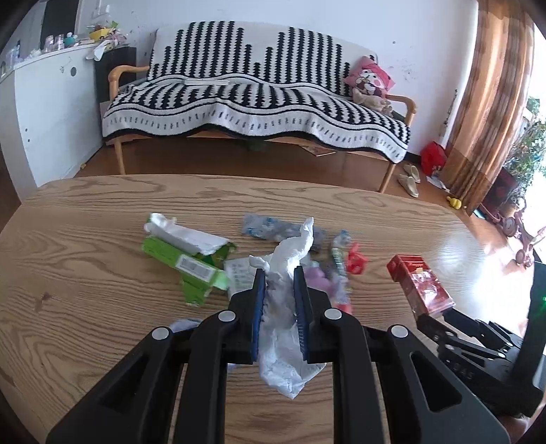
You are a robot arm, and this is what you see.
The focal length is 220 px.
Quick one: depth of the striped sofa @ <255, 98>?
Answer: The distance between the lens and the striped sofa @ <255, 98> is 84.6 cm.
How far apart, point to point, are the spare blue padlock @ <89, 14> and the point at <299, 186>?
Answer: I don't see a spare blue padlock.
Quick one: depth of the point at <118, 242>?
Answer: Along the camera's viewing axis, the point at <118, 242> is 24.8 cm out.
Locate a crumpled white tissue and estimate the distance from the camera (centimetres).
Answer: <281, 309>, 11.6 cm
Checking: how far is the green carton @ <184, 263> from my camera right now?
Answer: In camera coordinates, the green carton @ <184, 263> has a depth of 21.7 cm.
